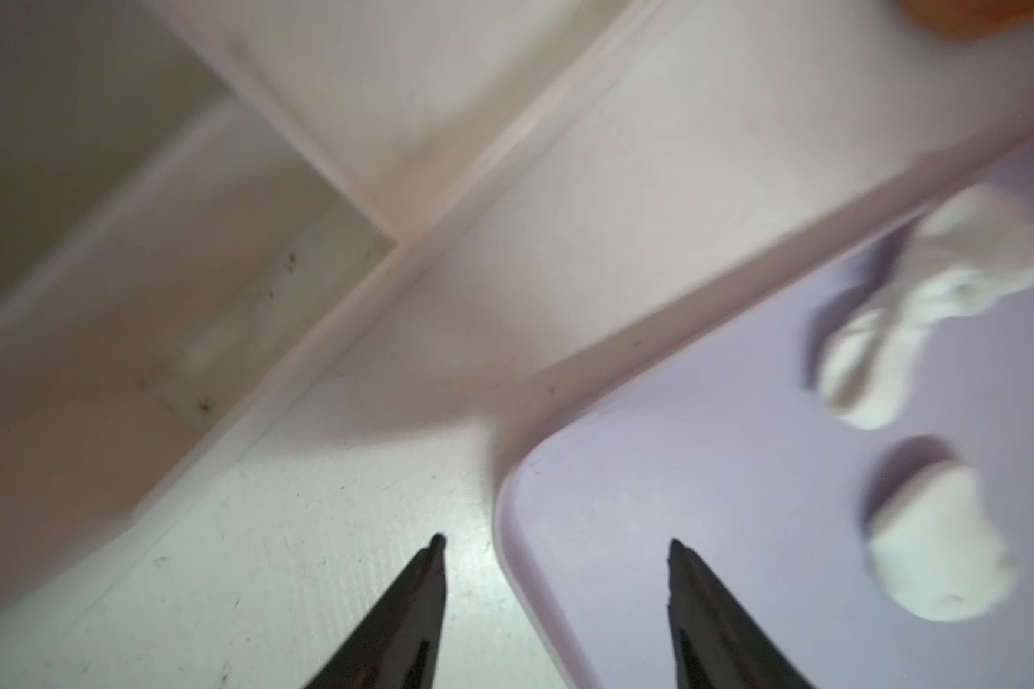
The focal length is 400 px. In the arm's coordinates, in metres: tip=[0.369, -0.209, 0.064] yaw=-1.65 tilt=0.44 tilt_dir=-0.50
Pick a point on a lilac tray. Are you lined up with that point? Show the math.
Lilac tray: at (710, 454)
Where the gripper would land: (527, 487)
Gap right in the picture: about 0.071 m
Gap up in the picture: about 0.009 m
Picture right, in the arm's axes = (cos(yaw), sin(yaw)) = (cos(-1.65), sin(-1.65)) = (-0.079, -0.997)
Picture up, in the arm's axes = (-sin(yaw), cos(yaw)) = (0.997, -0.079)
Move = gap right * picture right + gap up * picture up = 0.071 * (-0.079, -0.997) + 0.009 * (0.997, -0.079) = (0.003, -0.071) m
Goal = tip + move = (0.369, -0.209) + (0.003, -0.071) = (0.372, -0.280) m
Length of the move = sqrt(0.003^2 + (-0.071)^2) = 0.071 m
Lined up (within 0.02 m)? 0.071 >= 0.02, so no
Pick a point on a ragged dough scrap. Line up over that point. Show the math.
Ragged dough scrap: at (945, 567)
Where the gripper would land: (527, 487)
Gap right in the picture: about 0.185 m
Gap up in the picture: about -0.046 m
Picture right, in the arm's axes = (cos(yaw), sin(yaw)) = (cos(-1.65), sin(-1.65)) = (-0.079, -0.997)
Picture up, in the arm's axes = (-sin(yaw), cos(yaw)) = (0.997, -0.079)
Move = gap right * picture right + gap up * picture up = 0.185 * (-0.079, -0.997) + (-0.046) * (0.997, -0.079) = (-0.060, -0.181) m
Goal = tip + move = (0.369, -0.209) + (-0.060, -0.181) = (0.309, -0.390) m
Length of the move = sqrt((-0.060)^2 + (-0.181)^2) = 0.191 m
Lined up before moving (within 0.02 m)? 0.191 >= 0.02, so no
